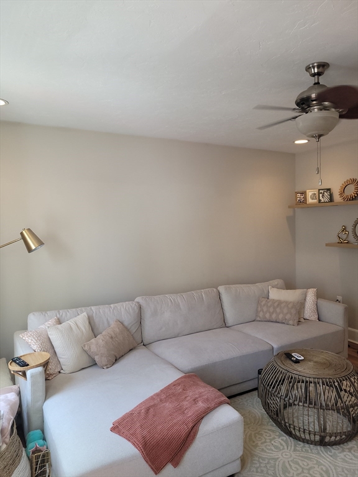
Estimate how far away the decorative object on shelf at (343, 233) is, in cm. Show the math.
Edge pixels: (342, 225), (342, 243)
Physical span ~ 22.2 cm
Apparent span = 243 - 225 = 18 px
Focal length ~ 360 px
Distance = focal length * physical span / apparent span = 360 * 22.2 / 18 = 444.0 cm
